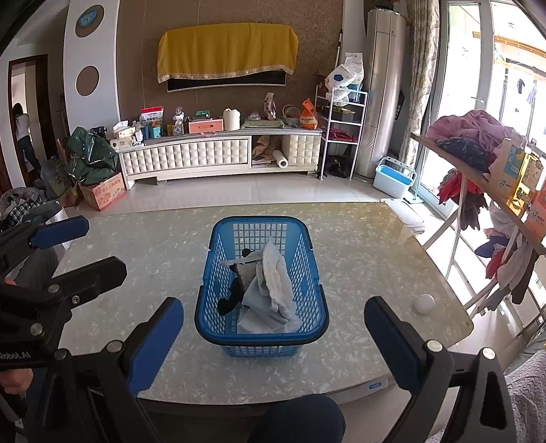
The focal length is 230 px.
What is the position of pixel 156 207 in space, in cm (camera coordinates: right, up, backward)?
(-83.0, 11.1, -145.3)

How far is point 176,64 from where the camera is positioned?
139.4 cm

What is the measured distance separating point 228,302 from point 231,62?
1.850 metres

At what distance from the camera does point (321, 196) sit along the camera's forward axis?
168.0 centimetres

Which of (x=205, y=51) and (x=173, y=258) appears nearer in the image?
(x=173, y=258)

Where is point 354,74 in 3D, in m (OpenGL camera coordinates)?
(0.634, 1.169, -1.403)

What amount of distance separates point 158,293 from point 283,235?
0.297 meters

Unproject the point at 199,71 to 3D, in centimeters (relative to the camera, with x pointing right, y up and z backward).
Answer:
(-59.7, 125.1, -148.1)

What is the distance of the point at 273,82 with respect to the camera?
1668mm

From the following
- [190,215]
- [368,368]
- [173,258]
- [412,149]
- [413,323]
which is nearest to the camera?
[368,368]

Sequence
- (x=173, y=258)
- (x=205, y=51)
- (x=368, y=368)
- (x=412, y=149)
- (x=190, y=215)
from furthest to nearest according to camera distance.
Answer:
(x=412, y=149)
(x=205, y=51)
(x=190, y=215)
(x=173, y=258)
(x=368, y=368)

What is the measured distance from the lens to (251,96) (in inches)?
68.49

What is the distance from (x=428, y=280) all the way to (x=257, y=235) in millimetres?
468

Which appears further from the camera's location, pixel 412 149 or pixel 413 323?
pixel 412 149

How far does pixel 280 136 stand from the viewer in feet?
6.474

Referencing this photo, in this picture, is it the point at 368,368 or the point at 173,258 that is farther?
the point at 173,258

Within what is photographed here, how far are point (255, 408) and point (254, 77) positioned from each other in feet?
6.693

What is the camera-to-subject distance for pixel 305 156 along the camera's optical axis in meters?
1.863

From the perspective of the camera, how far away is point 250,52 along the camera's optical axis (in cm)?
145.3

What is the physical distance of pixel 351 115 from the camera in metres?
1.624

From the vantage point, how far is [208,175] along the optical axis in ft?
5.843

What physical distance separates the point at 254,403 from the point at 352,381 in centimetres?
16.7

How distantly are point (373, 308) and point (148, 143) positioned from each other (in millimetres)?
1848
